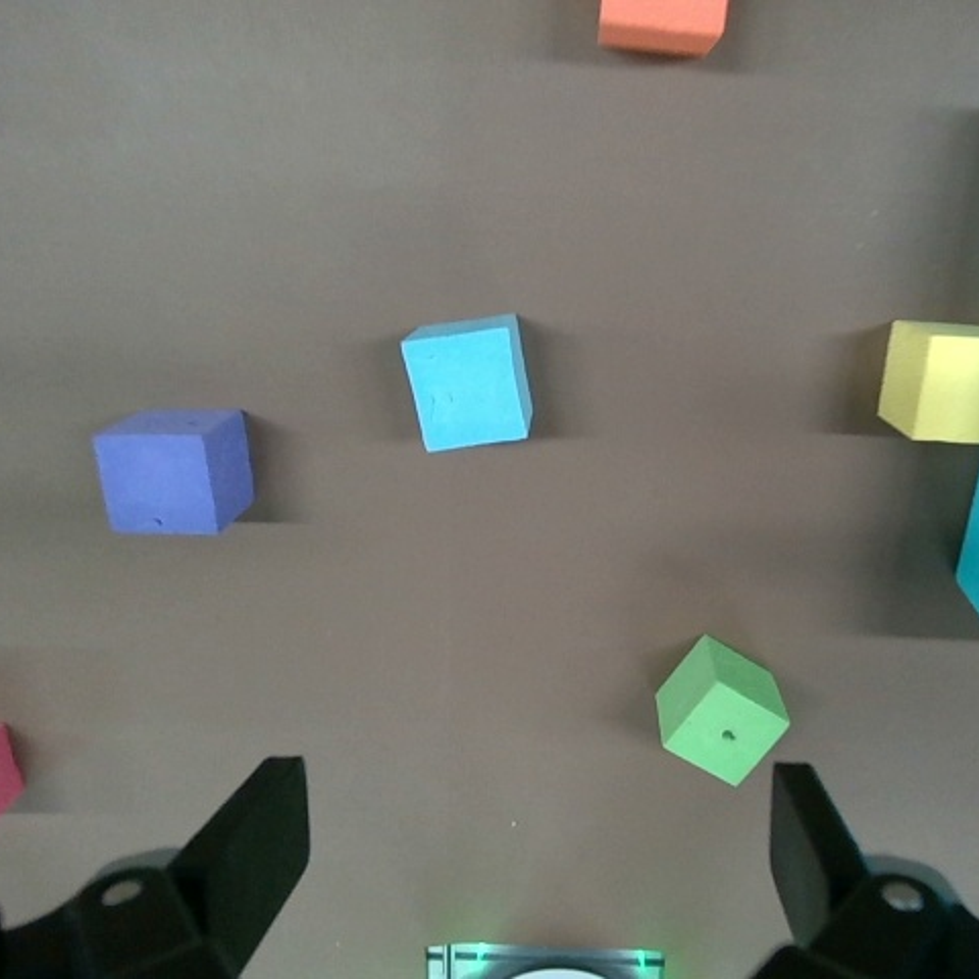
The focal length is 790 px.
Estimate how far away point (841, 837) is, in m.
0.121
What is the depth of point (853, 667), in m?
0.564
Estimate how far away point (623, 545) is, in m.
0.530
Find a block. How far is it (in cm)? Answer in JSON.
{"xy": [723, 714], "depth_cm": 50.6}
